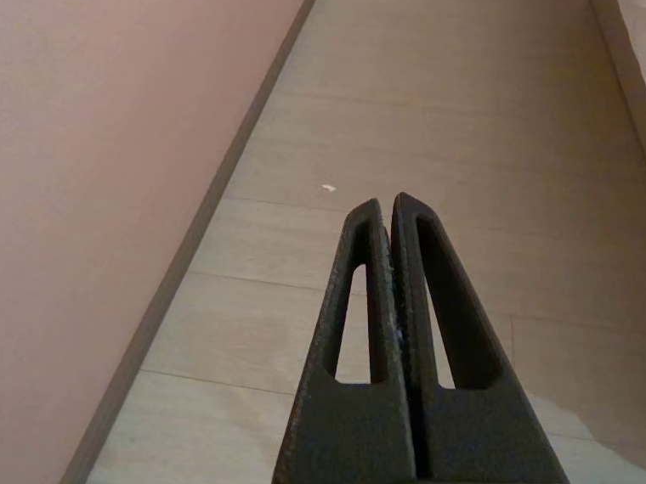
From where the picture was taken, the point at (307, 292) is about 0.953 m away.
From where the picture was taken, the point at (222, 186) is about 1.113 m away.
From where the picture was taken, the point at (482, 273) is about 0.972 m away.
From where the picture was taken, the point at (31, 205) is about 0.586 m away.
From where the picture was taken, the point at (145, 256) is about 0.852 m away.
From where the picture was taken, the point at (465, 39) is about 1.540 m away.
